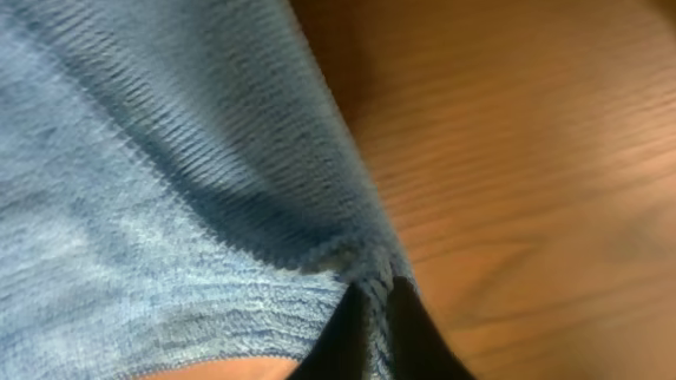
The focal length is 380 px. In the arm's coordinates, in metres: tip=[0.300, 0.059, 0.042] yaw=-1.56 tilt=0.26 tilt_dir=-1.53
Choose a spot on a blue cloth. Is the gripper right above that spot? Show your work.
Blue cloth: pixel (195, 227)
Where the gripper would land: (340, 211)
Gap right in the picture ≈ -0.049 m
Gap up in the picture ≈ 0.000 m
Picture right, in the arm's axes = (cos(yaw), sin(yaw)) = (cos(-1.56), sin(-1.56)) = (0.011, -1.000)
Picture up, in the arm's axes = (-sin(yaw), cos(yaw)) = (1.000, 0.011)
Move = gap right * picture right + gap up * picture up = -0.049 * (0.011, -1.000) + 0.000 * (1.000, 0.011) = (-0.001, 0.049) m
Target = tip + move = (0.300, 0.059) + (-0.001, 0.049) = (0.299, 0.108) m
Length of the move = sqrt((-0.001)^2 + 0.049^2) = 0.049 m
Lined up (within 0.02 m)? 0.049 >= 0.02, so no
